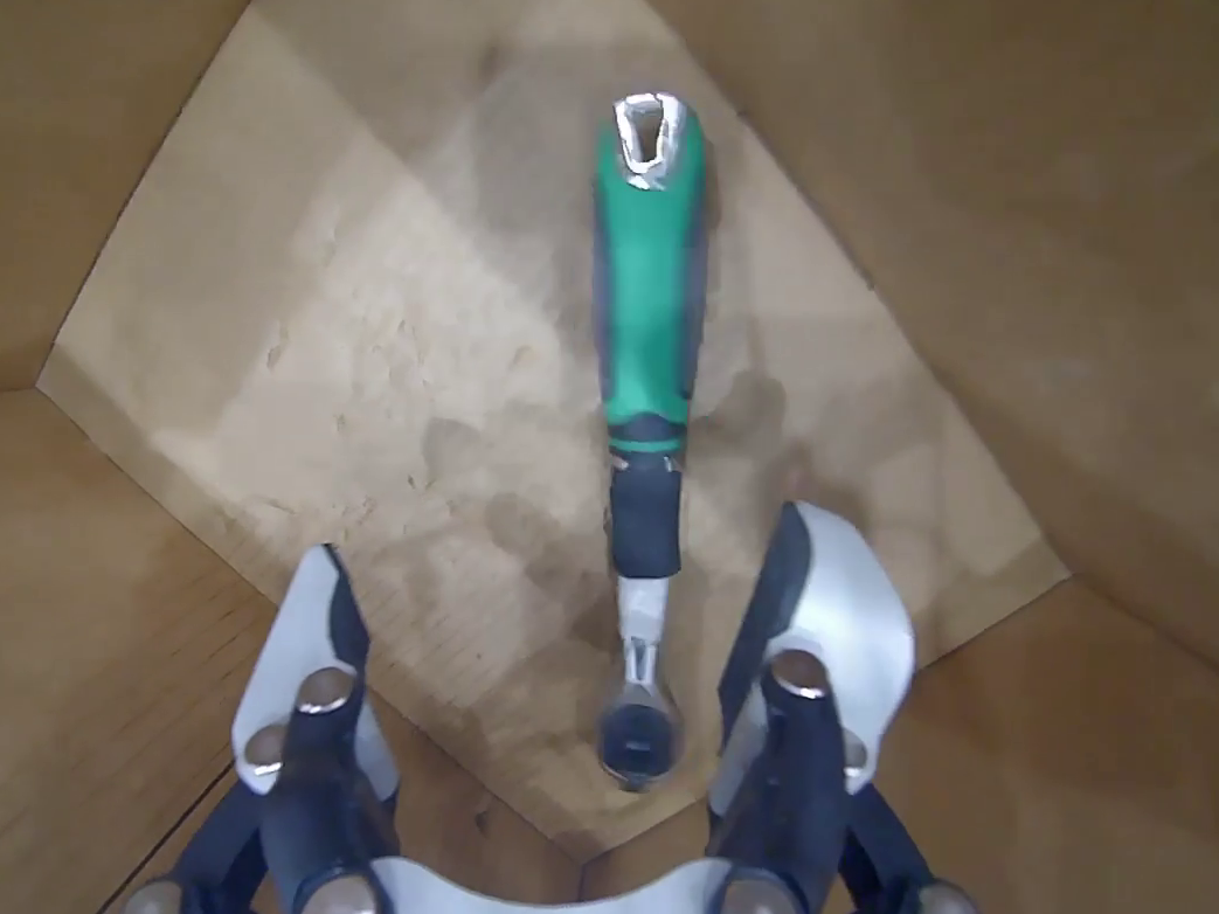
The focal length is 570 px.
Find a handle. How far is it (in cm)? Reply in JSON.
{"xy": [653, 173], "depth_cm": 12.1}
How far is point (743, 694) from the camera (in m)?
0.090
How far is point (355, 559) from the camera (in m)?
0.210
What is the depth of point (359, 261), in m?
0.173
